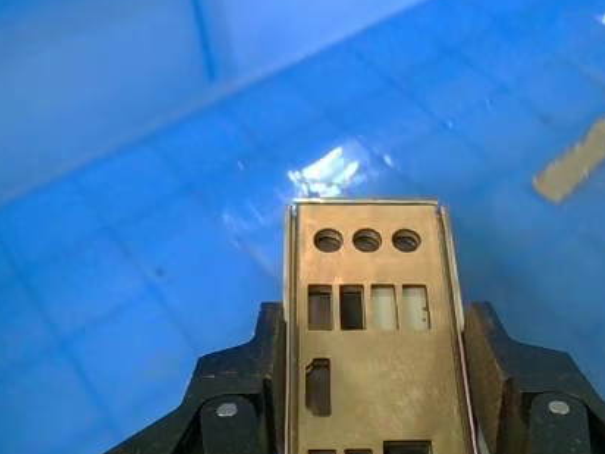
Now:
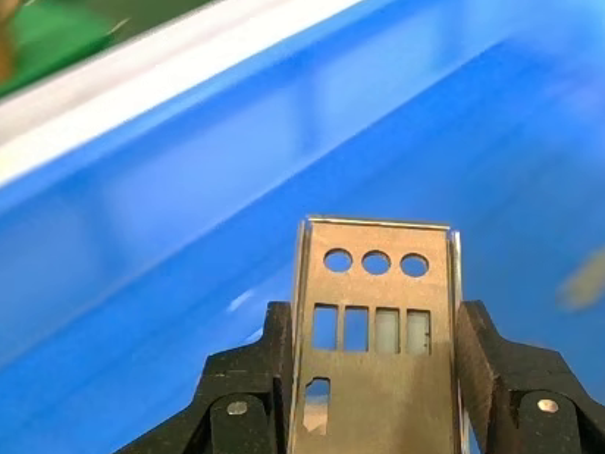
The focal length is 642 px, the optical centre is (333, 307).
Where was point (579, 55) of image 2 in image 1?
out of view
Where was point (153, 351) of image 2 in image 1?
[240, 177]
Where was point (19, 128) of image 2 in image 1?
out of view
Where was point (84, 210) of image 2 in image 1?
out of view
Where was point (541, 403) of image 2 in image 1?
on the gripper
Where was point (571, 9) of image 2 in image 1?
out of view
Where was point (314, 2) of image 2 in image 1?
out of view
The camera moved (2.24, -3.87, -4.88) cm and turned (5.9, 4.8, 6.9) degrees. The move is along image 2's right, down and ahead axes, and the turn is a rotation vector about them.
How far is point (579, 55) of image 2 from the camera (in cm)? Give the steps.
Same point in image 1: out of view, so can't triangulate
Estimated depth ≈ 40.3 cm
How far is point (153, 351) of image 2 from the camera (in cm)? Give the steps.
Same point in image 1: (240, 177)
Lens distortion: small
With the camera's turn undone = (240, 177) rotated by (-5.9, -4.8, -6.9) degrees = (175, 258)
Disparity in y = 258 − 351 = -93 px
Pixels from centre = 258 − 307 = -49 px
Depth = (focal length × move down − pixels from centre × move ahead) / disparity = (642 × (-3.87) − (-49) × (-4.88)) / (-93) = (-2484.54 − 239.12) / (-93) = -2723.66 / (-93) = 29.3 cm
